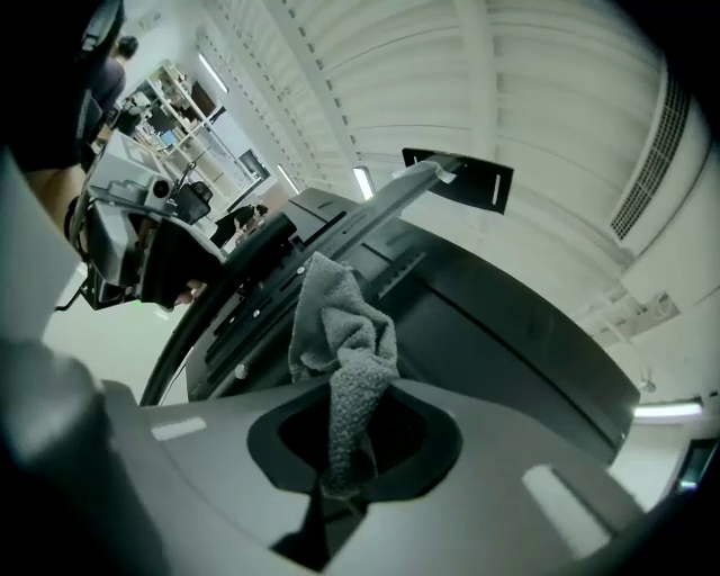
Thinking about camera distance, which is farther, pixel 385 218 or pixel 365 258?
pixel 365 258

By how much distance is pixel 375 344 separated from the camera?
0.347 ft

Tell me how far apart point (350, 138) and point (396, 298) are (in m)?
2.466

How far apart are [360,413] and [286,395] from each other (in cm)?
4.0

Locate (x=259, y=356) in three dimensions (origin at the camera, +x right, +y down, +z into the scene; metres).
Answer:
(-0.131, 0.089, 0.192)

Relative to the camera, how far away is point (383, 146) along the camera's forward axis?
1580mm

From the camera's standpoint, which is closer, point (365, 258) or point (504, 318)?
point (504, 318)

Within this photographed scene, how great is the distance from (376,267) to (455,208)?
1.641 meters

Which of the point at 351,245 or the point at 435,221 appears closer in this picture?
the point at 351,245

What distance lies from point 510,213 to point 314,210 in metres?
1.544

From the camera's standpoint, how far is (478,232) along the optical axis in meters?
1.439

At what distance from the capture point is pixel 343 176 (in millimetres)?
2616

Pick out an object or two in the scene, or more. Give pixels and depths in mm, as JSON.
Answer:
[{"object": "cloth", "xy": [339, 339], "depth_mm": 109}, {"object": "dark panel", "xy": [486, 324], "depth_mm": 201}]

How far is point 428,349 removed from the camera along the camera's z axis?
20.3 centimetres

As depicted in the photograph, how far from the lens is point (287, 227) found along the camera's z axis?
0.879 ft

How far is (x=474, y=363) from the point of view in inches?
7.00

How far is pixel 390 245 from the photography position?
33.0 cm

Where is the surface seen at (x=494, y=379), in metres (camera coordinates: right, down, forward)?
(0.162, 0.112, 0.160)
